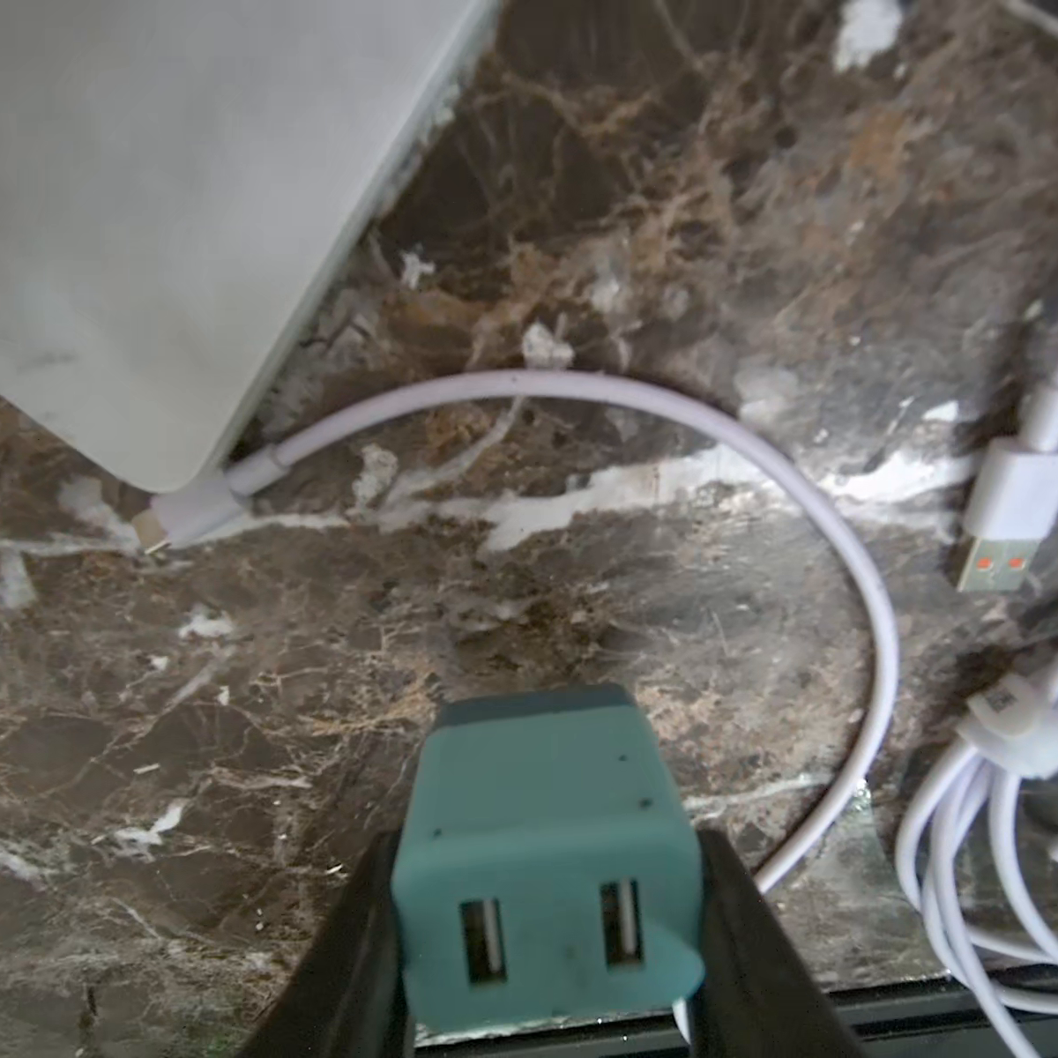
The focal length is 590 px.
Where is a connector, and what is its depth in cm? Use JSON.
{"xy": [1025, 479], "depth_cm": 10.2}
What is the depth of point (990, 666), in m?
0.127
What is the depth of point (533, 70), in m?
0.088
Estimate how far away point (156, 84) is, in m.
0.079
